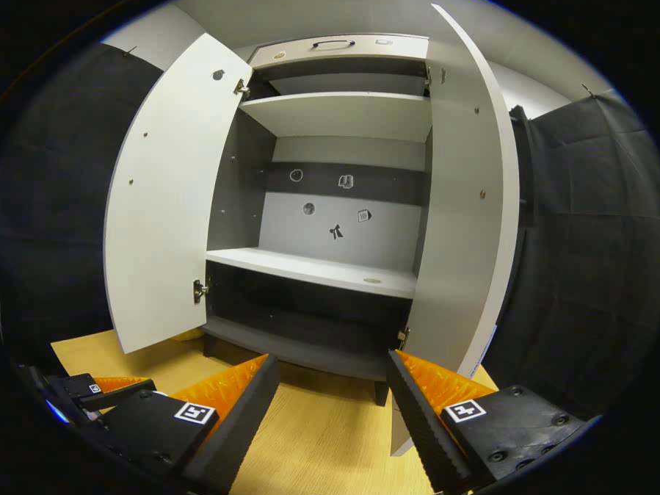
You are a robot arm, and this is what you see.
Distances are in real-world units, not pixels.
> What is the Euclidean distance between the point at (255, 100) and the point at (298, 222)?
434 mm
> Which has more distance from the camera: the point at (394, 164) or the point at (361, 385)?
the point at (394, 164)
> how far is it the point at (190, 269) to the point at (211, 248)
93 mm
